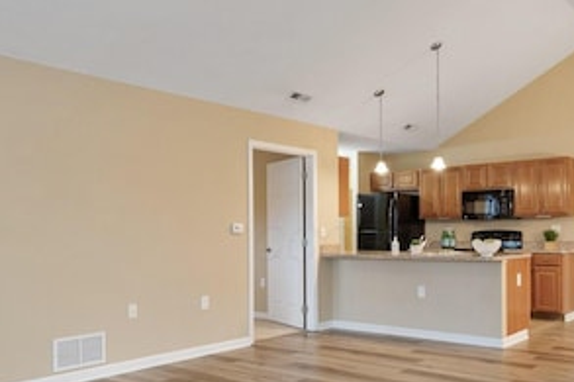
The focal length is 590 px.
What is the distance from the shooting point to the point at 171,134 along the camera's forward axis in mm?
5598

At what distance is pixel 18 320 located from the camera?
181 inches

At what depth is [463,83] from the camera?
23.4 ft

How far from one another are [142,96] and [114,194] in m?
0.89

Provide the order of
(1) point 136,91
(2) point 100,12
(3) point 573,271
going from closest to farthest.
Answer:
1. (2) point 100,12
2. (1) point 136,91
3. (3) point 573,271

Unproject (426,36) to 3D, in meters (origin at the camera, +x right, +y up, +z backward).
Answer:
(1.40, 1.53, -5.86)

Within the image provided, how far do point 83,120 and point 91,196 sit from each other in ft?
1.98

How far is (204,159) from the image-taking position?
19.2 ft

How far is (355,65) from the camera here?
6019 mm

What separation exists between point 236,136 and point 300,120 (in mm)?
993

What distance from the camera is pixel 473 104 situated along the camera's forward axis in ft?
25.7

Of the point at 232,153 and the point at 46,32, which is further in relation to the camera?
the point at 232,153

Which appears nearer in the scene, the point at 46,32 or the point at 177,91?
the point at 46,32

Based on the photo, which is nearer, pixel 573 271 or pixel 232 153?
pixel 232 153

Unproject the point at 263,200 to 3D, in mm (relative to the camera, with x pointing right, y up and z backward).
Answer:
(-276, -149, -8106)

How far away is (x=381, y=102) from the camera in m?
6.99

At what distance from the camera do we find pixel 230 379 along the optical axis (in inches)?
186

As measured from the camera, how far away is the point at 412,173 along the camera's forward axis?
29.1ft

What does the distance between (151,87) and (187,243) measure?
56.1 inches

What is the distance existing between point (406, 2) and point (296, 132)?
2.12 m

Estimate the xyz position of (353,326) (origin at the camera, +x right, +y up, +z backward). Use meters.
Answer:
(0.81, -1.61, -6.86)

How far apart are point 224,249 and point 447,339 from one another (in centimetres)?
248

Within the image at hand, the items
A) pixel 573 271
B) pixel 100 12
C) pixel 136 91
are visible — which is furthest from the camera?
pixel 573 271
